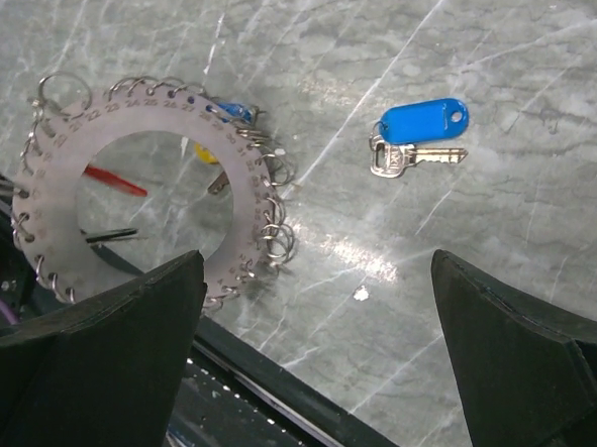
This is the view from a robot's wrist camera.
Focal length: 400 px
Q1. Point to a blue plastic tag.
A1. (419, 132)

